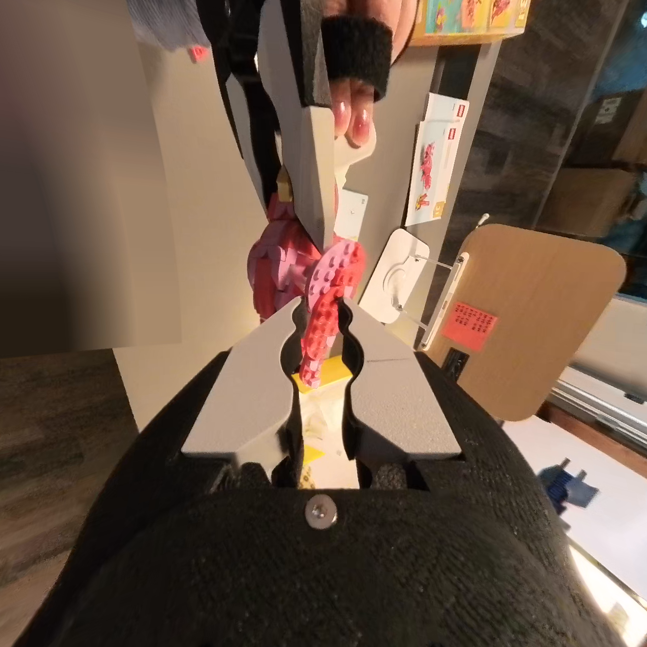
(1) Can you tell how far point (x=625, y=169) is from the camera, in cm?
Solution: The depth is 211.5 cm.
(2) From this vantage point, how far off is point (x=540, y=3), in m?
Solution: It's 1.412 m away.
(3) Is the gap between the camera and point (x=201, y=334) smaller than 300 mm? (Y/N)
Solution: N
